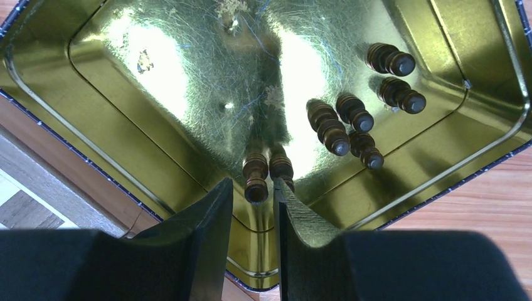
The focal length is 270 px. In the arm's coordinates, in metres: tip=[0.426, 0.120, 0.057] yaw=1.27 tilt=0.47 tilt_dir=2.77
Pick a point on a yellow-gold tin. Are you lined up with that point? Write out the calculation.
Yellow-gold tin: pixel (157, 81)
Where the gripper would land: (252, 182)
Gap right in the image ≈ -0.053 m
Gap up in the image ≈ 0.053 m
Image right, in the arm's axes = (cos(yaw), sin(yaw)) = (cos(1.27), sin(1.27)) = (0.296, 0.955)
Image up, in the arm's axes = (-sin(yaw), cos(yaw)) = (-0.955, 0.296)
Move = gap right × image right + gap up × image up = -0.053 × (0.296, 0.955) + 0.053 × (-0.955, 0.296) = (-0.066, -0.035) m
New position = tip + move = (0.426, 0.120) + (-0.066, -0.035) = (0.360, 0.085) m
Distance to move = √((-0.066)² + (-0.035)²) = 0.075 m
Lined up (within 0.02 m)? 0.075 ≥ 0.02, so no
